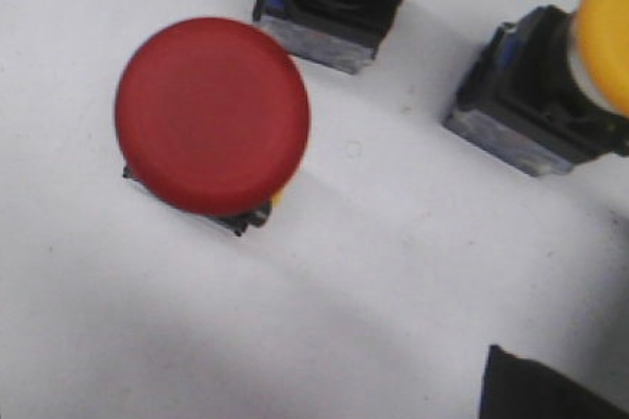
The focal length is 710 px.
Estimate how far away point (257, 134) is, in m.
0.14
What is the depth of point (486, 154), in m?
0.22
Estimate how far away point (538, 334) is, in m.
0.21
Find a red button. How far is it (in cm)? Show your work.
Pixel: (210, 97)
Opposite edges: (192, 212), (231, 20)
Size in pixels = √((231 − 192)² + (212 − 20)²) = 196 px
True size ≈ 3.9 cm
Distance = focal length × true size / size in pixels = 710 × 3.9 / 196 = 14.1 cm
